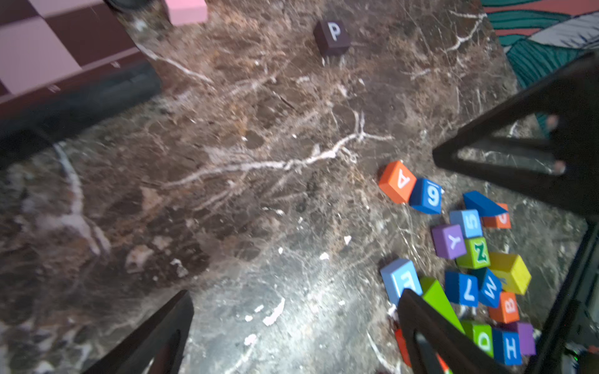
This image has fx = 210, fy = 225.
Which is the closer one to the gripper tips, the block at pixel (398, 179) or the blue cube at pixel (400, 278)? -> the blue cube
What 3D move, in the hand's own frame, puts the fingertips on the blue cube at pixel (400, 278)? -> 9.7 cm to the right; 7.2 cm down; 7.1 cm forward
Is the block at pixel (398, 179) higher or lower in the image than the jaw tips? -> higher
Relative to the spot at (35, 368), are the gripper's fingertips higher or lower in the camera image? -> higher
